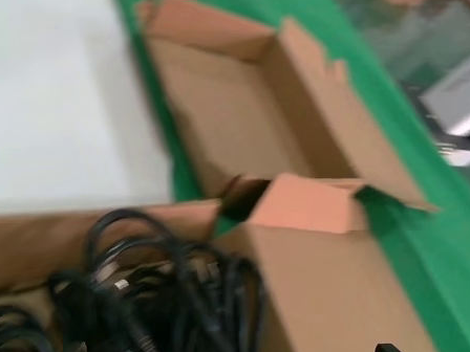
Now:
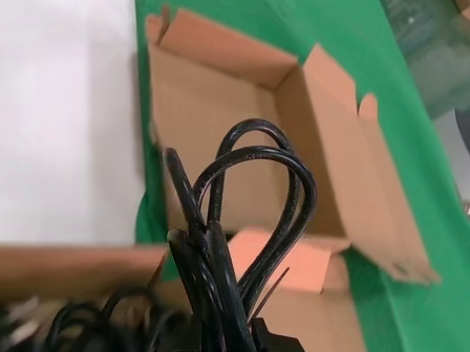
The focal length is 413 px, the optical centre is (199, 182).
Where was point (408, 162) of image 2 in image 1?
[384, 115]
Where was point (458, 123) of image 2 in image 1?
[402, 89]
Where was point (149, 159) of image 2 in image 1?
[170, 133]
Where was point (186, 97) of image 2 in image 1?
[184, 76]
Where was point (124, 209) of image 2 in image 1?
[158, 181]
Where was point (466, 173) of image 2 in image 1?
hidden
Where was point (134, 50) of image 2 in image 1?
[127, 39]
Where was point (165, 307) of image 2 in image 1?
[228, 257]
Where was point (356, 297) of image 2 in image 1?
[376, 232]
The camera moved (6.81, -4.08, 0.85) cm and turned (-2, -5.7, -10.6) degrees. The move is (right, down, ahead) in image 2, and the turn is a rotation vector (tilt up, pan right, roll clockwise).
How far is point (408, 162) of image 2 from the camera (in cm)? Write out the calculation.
Same point in image 1: (384, 115)
Lens distortion: small
Corrected for the turn = (384, 115) rotated by (2, 5.7, 10.6) degrees = (448, 137)
Shift in x = 448 - 408 = 40 px
Pixels from centre = 448 - 199 = 249 px
Depth = (focal length · move right - pixels from centre · move ahead) / shift = (413 · 6.81 - 249 · 0.85) / 40 = (2812.53 - 211.65) / 40 = 2600.88 / 40 = 65.0 cm
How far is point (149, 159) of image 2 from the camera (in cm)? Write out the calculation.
Same point in image 1: (170, 133)
Lens distortion: small
Corrected for the turn = (170, 133) rotated by (2, 5.7, 10.6) degrees = (222, 118)
Shift in x = 222 - 149 = 73 px
Pixels from centre = 222 - 199 = 23 px
Depth = (focal length · move right - pixels from centre · move ahead) / shift = (413 · 6.81 - 23 · 0.85) / 73 = (2812.53 - 19.55) / 73 = 2792.98 / 73 = 38.3 cm
